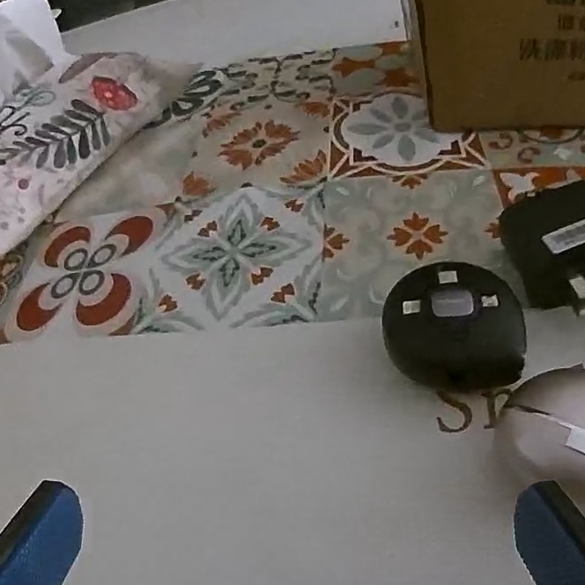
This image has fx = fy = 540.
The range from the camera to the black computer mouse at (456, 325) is 0.191 m.
